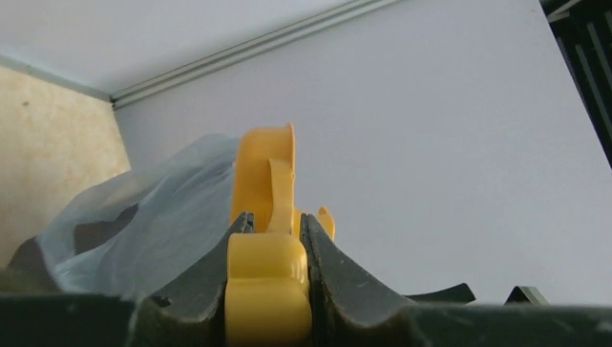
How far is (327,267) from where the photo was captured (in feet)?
0.312

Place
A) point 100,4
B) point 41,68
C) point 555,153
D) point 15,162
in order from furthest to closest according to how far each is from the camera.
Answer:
point 555,153 → point 41,68 → point 100,4 → point 15,162

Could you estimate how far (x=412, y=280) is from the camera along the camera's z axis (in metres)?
0.908

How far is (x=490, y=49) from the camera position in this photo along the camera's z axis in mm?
910

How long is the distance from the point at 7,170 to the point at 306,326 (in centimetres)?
55.9

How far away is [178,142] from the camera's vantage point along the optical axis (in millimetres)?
927

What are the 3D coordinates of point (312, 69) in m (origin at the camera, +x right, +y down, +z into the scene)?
(0.014, -0.232, 0.920)

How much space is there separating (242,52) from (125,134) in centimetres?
33.2

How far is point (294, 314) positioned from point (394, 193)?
33.34 inches

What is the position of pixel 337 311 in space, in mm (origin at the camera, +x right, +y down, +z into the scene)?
(5, 22, 67)

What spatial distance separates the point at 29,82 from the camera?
0.598m

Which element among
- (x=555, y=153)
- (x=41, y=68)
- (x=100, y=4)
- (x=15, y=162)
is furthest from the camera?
(x=555, y=153)

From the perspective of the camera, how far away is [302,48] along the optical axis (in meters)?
0.921

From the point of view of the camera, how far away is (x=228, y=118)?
924mm

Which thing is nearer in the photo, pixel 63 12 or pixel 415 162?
pixel 63 12

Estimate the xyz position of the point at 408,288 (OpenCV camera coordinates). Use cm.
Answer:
(21.9, 24.7, 90.9)

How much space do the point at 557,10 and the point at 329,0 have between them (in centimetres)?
218.3

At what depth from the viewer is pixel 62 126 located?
2.128ft

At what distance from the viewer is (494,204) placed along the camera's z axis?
905mm

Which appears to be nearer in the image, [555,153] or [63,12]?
[63,12]

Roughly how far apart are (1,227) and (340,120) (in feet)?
2.152

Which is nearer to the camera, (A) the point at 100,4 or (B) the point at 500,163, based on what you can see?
(A) the point at 100,4

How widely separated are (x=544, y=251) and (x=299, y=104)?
1.995 feet
